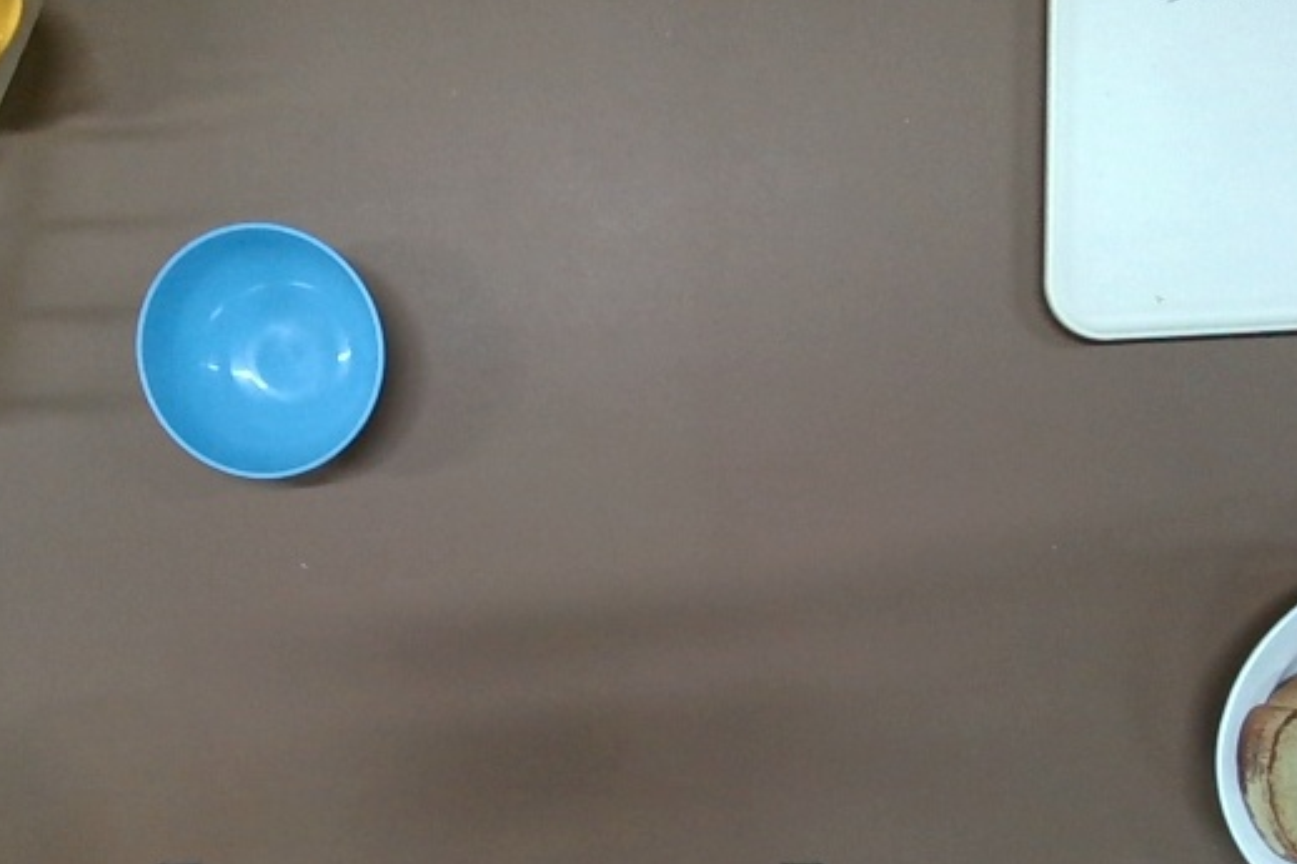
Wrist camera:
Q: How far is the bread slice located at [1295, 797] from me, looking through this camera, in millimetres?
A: I'd estimate 533 mm.
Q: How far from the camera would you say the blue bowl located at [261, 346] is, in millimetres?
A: 552 mm, roughly.
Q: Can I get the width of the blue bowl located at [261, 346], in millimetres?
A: Just about 129 mm.
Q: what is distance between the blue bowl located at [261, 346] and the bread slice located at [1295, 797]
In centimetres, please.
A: The distance is about 63.2 cm.
